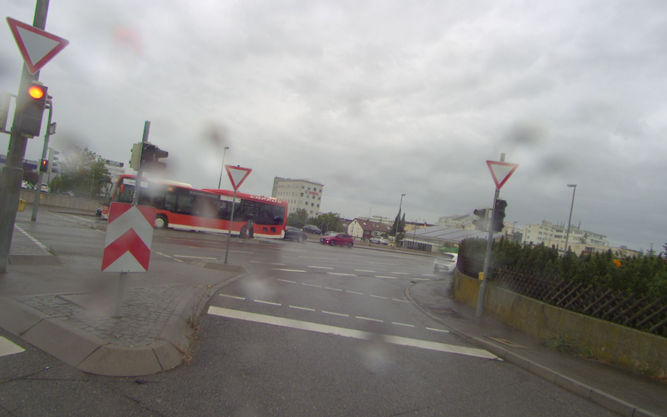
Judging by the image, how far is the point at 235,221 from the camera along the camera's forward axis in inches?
1019

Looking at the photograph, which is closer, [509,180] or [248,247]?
[509,180]

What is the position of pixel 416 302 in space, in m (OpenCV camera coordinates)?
(2.51, 2.74, 11.23)

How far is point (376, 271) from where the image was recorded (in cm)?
1922

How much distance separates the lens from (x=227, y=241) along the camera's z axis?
22713 millimetres

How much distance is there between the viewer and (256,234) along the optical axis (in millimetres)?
26882

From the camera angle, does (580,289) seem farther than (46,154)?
No

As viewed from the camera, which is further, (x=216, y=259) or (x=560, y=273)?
(x=216, y=259)

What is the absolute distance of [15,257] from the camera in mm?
7134

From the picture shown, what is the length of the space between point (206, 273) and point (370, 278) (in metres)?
8.35

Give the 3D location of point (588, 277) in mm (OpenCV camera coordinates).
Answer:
(4948, 1289, 7223)

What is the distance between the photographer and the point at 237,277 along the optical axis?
9.82 metres

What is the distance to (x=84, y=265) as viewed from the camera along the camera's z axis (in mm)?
8107

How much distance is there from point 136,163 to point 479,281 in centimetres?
990

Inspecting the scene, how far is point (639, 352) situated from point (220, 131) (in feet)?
35.1

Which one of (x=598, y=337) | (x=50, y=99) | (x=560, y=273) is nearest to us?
(x=50, y=99)

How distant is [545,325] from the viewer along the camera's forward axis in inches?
305

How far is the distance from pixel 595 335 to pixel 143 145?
970 cm

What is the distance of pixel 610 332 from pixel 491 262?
4.15 meters

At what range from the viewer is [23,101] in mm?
5953

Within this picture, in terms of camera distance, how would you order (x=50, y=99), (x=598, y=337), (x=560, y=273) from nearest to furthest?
(x=50, y=99), (x=598, y=337), (x=560, y=273)

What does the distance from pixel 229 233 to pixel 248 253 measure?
829cm

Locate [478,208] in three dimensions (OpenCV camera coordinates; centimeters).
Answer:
(387, 0, 999)
